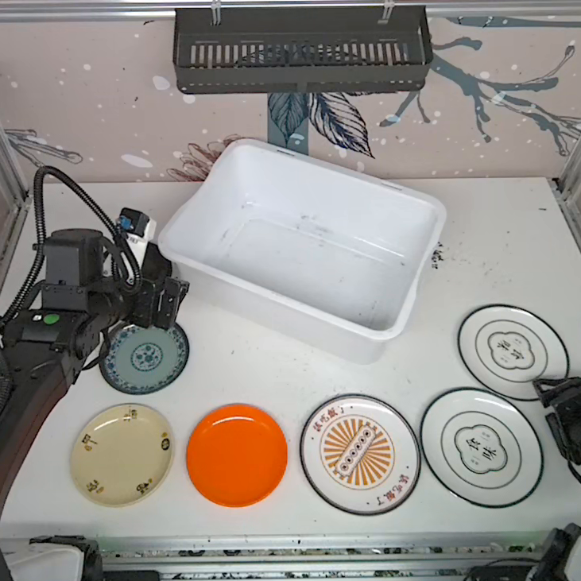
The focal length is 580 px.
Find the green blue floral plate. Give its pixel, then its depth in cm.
(135, 360), 97.5 cm
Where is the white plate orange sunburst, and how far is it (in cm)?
(359, 451), 86.9 cm
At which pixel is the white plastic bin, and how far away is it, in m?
(325, 252), 1.128 m
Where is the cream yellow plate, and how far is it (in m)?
(123, 450), 0.876 m
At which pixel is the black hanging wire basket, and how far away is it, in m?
(276, 50), 1.071 m
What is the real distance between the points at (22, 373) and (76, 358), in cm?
6.9
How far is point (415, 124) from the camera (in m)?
1.171
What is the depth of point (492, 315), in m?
1.004
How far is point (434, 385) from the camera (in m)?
0.940
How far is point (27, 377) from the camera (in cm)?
53.0
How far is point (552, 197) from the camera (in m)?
1.215
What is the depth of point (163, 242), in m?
0.963
